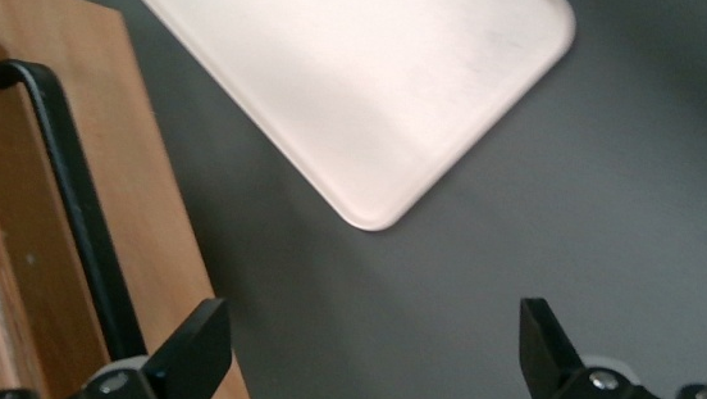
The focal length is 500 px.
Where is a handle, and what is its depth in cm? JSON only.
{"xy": [76, 204], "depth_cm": 23.1}
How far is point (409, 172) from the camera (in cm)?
45.9
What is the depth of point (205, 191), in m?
0.511
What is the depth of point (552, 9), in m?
0.425
